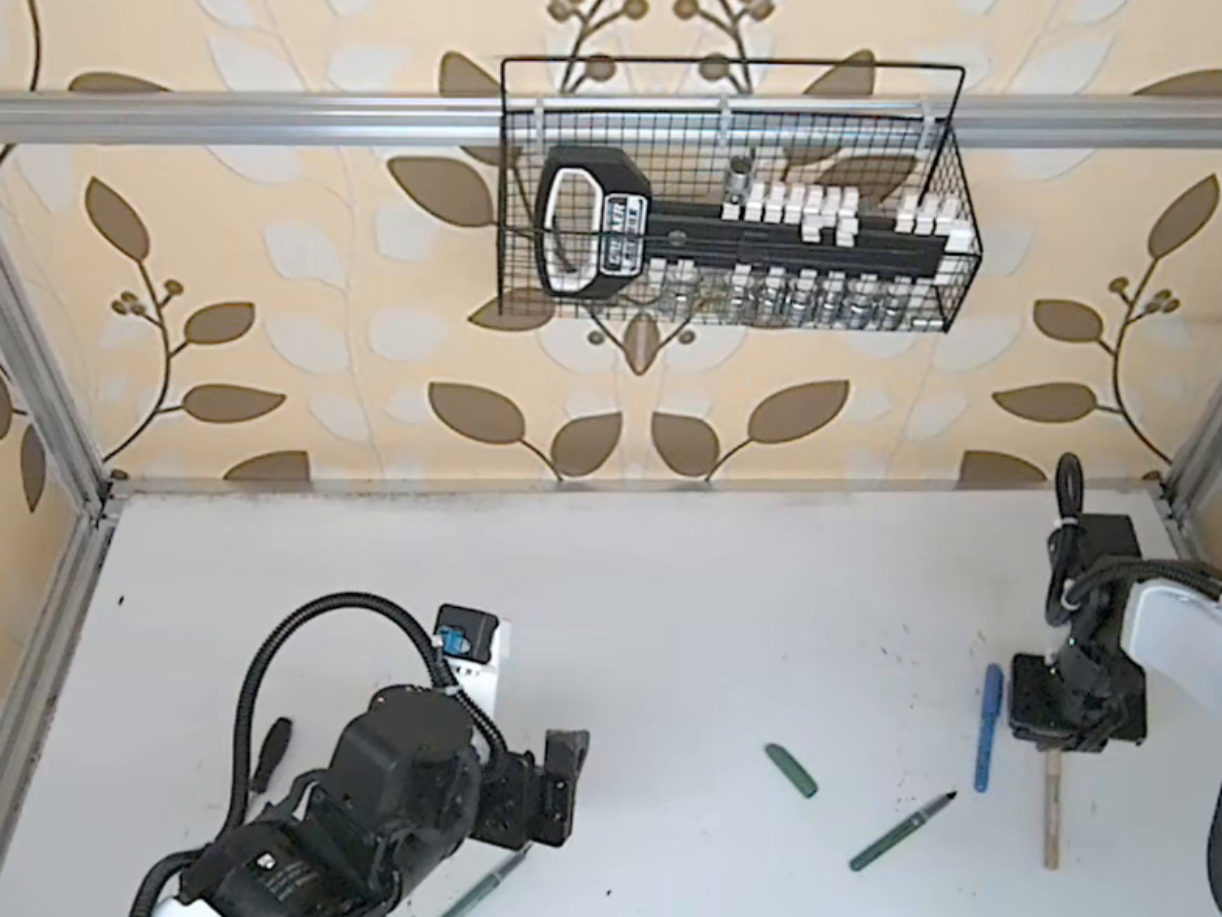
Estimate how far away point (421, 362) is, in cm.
113.4
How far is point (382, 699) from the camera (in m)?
0.591
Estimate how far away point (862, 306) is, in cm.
89.1
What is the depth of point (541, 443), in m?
1.225
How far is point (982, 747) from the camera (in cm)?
101.8
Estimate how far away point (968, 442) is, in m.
1.215
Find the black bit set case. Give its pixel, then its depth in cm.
(758, 251), 84.6 cm
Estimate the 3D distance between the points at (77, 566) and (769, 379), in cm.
75.4
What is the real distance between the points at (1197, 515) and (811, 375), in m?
0.474
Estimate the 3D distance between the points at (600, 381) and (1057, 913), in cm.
63.9
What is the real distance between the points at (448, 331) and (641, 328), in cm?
18.6
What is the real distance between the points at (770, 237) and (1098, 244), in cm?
38.9
